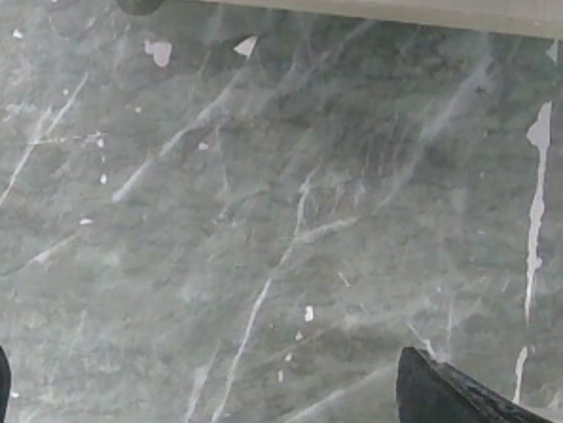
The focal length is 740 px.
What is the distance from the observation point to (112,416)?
324 millimetres

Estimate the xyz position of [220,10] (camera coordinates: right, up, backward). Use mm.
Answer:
(-28, 90, -340)

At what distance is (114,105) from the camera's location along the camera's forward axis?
33.3cm

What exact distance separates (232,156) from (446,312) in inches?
4.75

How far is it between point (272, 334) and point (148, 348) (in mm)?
56

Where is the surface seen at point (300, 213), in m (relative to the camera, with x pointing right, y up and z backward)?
(0.008, -0.001, -0.338)

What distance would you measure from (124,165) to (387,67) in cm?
12.7

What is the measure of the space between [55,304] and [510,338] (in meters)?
0.21

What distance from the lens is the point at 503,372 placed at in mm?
344

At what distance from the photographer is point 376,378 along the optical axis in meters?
0.34

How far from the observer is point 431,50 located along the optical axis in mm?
349

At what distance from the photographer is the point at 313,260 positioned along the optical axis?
33.8 cm

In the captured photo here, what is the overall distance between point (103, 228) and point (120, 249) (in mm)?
12

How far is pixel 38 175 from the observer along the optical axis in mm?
327

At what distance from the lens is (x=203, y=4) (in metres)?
0.34

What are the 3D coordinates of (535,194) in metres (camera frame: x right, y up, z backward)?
(0.116, 0.007, -0.350)

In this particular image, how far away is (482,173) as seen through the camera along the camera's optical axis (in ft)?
1.14

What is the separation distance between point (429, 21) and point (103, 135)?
146 millimetres
